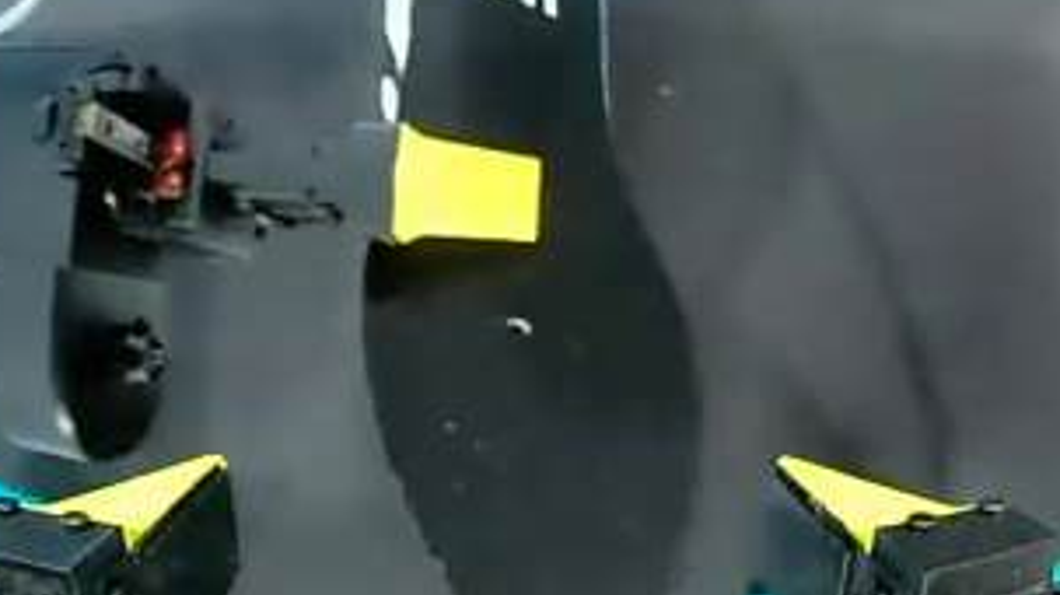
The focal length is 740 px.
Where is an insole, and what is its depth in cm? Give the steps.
Location: (526, 365)
Edges: (370, 282), (640, 224)
Apparent span = √((640 - 370)² + (282 - 224)²) = 276 px
Physical span ≈ 7.4 cm
Depth = focal length · physical span / apparent span = 740 · 7.4 / 276 = 19.8 cm
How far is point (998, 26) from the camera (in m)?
0.423
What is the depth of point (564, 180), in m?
0.200
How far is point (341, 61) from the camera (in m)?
0.456
